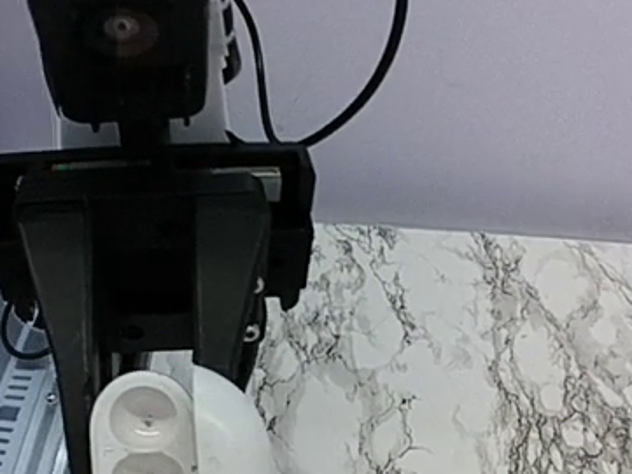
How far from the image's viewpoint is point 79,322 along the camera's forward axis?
134 mm

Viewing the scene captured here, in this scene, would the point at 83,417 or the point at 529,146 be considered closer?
the point at 83,417

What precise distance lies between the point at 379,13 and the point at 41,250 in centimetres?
55.2

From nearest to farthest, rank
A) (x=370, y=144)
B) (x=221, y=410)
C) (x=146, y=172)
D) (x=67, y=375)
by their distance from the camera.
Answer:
(x=221, y=410) < (x=67, y=375) < (x=146, y=172) < (x=370, y=144)

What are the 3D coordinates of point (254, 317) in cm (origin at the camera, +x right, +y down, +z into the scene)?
(-1.5, 2.0, 15.0)

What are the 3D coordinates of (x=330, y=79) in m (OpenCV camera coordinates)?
(0.017, -0.175, 0.658)

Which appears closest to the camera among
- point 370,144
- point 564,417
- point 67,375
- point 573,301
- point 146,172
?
point 67,375

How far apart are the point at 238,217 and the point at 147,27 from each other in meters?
0.059

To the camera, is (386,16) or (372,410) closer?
(372,410)

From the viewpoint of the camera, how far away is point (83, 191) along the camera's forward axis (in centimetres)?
15.3

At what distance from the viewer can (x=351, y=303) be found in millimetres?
582

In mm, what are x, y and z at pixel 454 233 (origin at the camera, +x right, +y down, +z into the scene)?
(162, -5, 694)

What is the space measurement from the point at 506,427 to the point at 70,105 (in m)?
0.449

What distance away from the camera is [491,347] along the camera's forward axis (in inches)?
21.66

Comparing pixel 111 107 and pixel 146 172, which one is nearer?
pixel 111 107

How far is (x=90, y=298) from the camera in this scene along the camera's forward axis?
13.7 cm

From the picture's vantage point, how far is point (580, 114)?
70.1cm

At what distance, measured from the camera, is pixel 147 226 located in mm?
162

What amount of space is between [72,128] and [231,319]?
0.254 ft

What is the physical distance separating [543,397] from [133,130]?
459 mm

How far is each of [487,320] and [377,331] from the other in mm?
117

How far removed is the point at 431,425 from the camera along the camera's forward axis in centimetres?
47.0

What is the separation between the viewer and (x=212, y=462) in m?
0.102
